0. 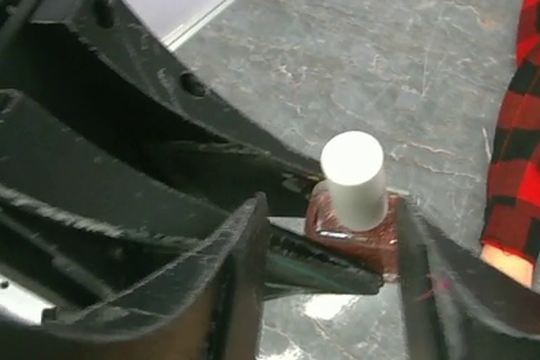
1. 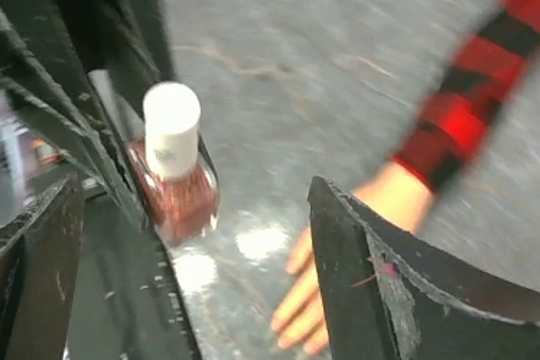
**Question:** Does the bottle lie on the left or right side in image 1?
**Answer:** left

